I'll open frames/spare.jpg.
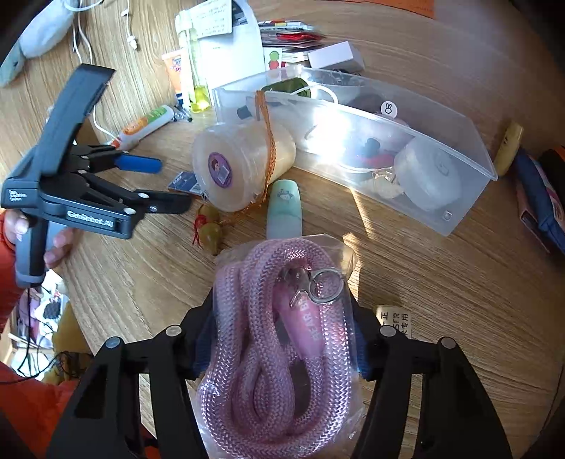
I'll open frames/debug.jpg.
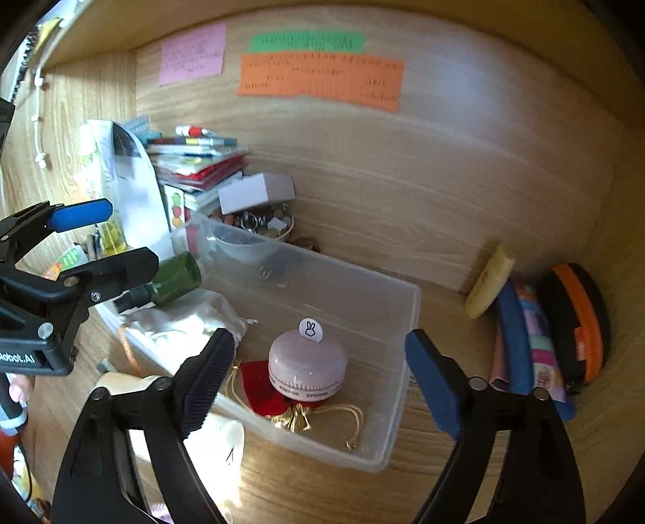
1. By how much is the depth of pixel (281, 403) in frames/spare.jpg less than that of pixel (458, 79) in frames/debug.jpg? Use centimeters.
10.7 centimetres
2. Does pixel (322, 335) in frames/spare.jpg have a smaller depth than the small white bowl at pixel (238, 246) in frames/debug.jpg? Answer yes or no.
yes
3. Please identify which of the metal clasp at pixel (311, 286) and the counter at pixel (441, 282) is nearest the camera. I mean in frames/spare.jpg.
the metal clasp
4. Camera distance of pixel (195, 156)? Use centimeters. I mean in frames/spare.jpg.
15.8 centimetres
